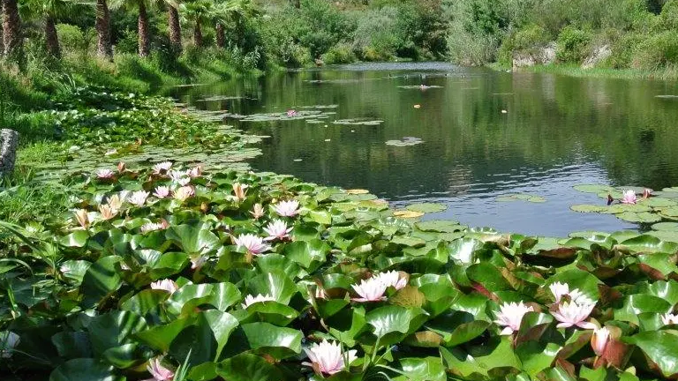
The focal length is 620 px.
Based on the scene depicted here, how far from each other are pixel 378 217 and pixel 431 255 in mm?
1199

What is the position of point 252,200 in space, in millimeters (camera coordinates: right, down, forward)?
(-475, 57, 3456)

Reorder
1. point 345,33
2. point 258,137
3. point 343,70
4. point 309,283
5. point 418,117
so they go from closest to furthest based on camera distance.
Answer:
point 309,283, point 258,137, point 418,117, point 343,70, point 345,33

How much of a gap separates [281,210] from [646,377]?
75.6 inches

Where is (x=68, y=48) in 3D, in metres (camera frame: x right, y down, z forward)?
(-8.99, -4.74, 21.28)

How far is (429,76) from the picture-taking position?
2318cm

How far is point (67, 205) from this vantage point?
3.63 m

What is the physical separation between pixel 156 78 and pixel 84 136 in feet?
41.4

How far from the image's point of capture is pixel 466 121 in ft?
30.1

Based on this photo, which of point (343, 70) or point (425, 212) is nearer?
point (425, 212)

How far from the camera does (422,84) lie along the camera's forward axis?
17.8 metres

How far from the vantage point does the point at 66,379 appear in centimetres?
140

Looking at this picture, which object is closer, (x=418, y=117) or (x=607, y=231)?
(x=607, y=231)

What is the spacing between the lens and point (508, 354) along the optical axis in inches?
62.5

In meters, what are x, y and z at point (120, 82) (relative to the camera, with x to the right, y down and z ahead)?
(-5.45, -2.70, 15.88)

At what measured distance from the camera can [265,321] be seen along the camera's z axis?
1.65 metres

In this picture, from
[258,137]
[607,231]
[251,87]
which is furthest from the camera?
[251,87]

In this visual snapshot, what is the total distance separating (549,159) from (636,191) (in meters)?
1.76

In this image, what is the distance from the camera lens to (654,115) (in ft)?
30.0

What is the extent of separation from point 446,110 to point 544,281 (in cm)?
884

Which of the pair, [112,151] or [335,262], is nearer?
[335,262]

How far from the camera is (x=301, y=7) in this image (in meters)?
50.8

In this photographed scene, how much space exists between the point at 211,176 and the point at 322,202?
0.97m
